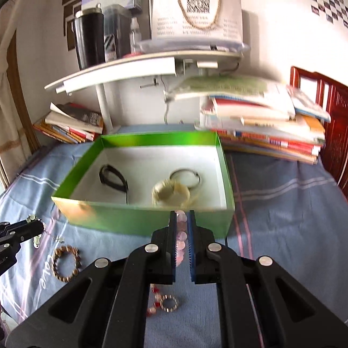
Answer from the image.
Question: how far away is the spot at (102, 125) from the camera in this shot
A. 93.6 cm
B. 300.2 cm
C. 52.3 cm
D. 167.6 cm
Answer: C

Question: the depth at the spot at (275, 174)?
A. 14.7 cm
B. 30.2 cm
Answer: B

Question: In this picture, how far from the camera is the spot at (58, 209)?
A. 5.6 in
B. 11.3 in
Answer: B

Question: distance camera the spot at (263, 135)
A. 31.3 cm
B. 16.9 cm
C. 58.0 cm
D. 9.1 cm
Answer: A

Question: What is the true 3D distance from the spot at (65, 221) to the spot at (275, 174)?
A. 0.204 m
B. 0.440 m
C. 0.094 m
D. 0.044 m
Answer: B

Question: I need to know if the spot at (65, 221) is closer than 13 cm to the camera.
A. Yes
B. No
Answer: B

